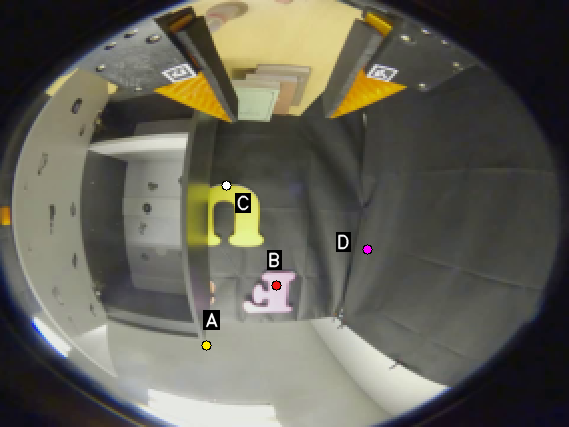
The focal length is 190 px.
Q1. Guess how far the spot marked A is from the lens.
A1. 1.734 m

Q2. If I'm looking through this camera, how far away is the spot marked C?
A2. 0.855 m

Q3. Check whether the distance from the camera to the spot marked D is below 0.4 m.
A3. Nope

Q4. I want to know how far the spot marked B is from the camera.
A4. 1.019 m

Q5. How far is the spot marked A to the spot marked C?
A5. 2.379 m

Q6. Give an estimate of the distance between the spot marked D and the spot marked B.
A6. 0.554 m

